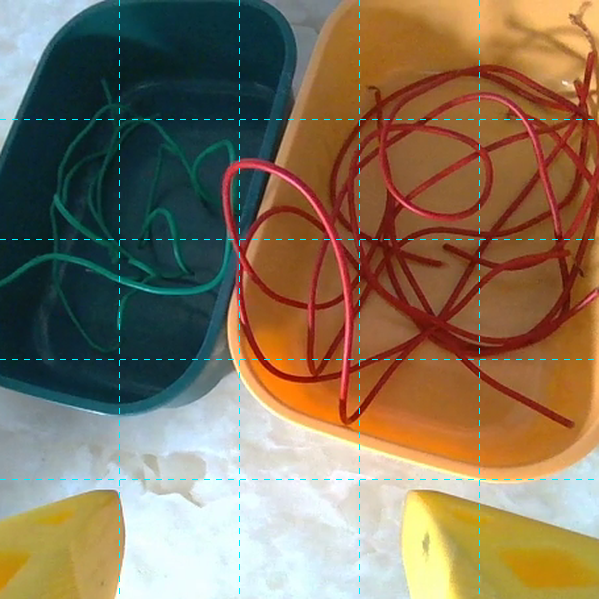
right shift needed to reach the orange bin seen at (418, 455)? Yep.
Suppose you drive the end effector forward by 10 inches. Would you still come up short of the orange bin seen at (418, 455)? Nope.
